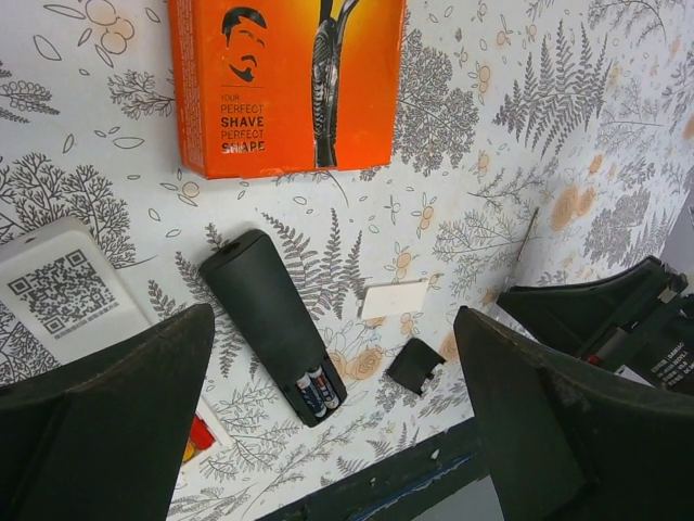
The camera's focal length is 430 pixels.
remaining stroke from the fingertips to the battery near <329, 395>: 3.2 centimetres.
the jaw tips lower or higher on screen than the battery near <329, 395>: Higher.
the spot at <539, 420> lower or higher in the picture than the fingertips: Lower.
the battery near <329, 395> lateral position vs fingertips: 0.5 centimetres left.
